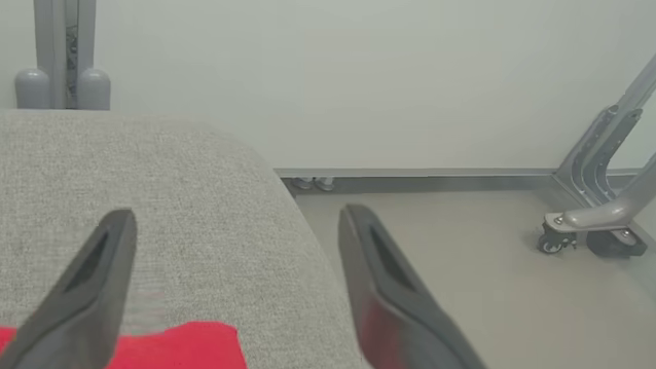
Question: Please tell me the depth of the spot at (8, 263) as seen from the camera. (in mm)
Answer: ~203 mm

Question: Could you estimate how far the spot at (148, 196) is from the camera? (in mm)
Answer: ~271 mm

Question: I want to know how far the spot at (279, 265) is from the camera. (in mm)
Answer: ~269 mm

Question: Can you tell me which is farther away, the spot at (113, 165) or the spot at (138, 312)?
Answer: the spot at (113, 165)

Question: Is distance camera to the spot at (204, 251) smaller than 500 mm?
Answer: yes

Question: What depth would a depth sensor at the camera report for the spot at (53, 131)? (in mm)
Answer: ~282 mm

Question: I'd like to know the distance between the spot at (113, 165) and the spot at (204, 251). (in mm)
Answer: ~79 mm

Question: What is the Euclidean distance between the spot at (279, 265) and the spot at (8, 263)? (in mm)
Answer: ~132 mm

